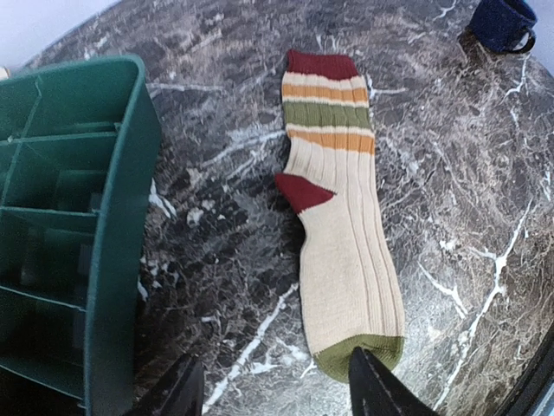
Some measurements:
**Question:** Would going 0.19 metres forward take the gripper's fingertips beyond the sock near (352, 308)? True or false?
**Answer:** True

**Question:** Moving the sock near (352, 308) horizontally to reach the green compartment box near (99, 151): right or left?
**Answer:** Left

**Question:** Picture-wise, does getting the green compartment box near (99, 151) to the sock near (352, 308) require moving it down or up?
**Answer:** Down

